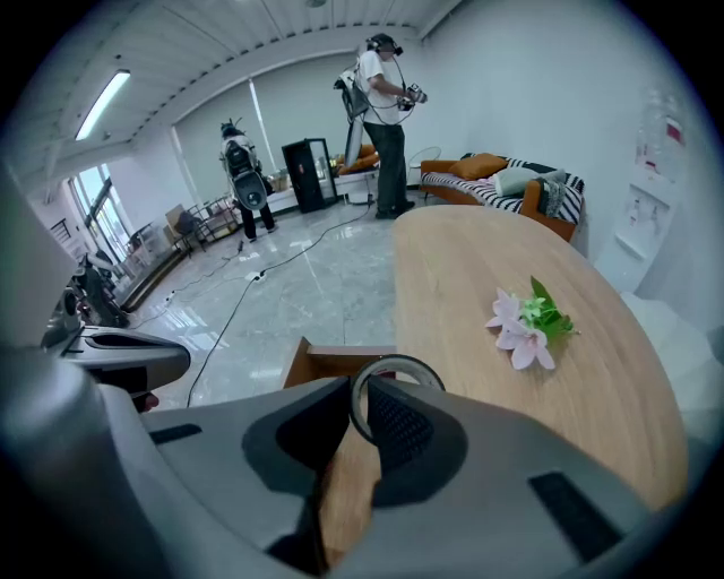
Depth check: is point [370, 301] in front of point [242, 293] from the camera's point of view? Yes.
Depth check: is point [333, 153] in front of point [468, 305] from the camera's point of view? No.
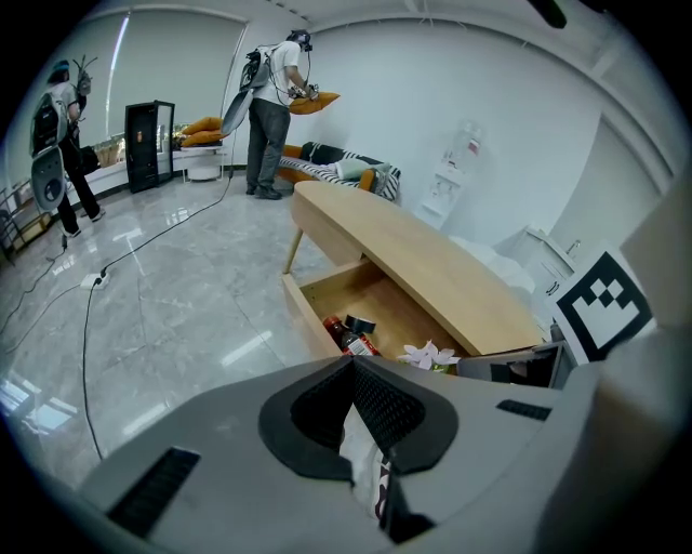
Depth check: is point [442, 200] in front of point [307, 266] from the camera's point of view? No.
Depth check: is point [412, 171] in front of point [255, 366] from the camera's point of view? No.
